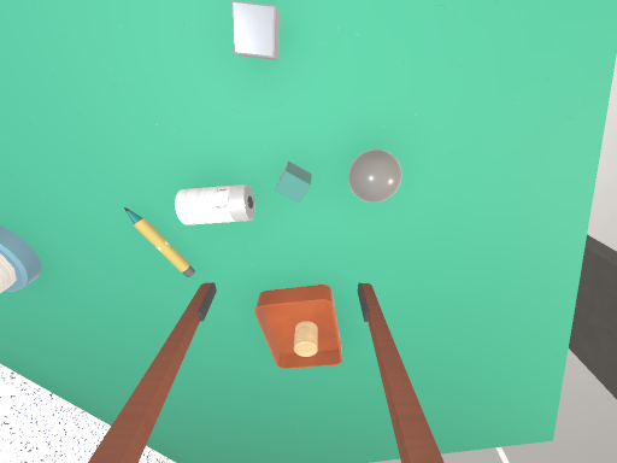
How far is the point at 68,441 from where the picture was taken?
452mm

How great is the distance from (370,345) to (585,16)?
1.225 feet

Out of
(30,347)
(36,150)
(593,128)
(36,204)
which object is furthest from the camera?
(30,347)

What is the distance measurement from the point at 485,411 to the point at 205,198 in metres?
0.582

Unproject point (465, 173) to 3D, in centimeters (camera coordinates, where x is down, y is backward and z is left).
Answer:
(-5.2, -22.6, -14.1)

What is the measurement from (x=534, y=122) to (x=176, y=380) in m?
0.569

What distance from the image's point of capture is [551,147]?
0.698 feet

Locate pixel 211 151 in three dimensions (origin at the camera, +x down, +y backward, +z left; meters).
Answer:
(-0.071, -0.222, 0.086)

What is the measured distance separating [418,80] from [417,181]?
0.081 metres

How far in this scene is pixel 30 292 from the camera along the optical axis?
0.320 meters

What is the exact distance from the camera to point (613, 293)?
0.961 meters

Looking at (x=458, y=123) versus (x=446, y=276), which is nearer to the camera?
(x=458, y=123)

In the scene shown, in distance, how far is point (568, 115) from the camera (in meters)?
0.199

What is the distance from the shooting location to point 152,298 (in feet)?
1.050

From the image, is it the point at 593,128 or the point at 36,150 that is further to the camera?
the point at 36,150

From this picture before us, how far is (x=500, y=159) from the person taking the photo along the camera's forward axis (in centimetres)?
21.9

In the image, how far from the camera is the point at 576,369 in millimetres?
1762

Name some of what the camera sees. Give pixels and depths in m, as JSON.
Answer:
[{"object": "cylinder", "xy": [306, 339], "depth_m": 0.306}, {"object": "ball", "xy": [375, 175], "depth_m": 0.187}, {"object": "tray", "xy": [292, 315], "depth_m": 0.325}, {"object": "block", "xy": [293, 182], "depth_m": 0.205}, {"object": "battery", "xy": [215, 204], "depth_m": 0.214}, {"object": "marker", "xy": [160, 244], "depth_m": 0.263}]
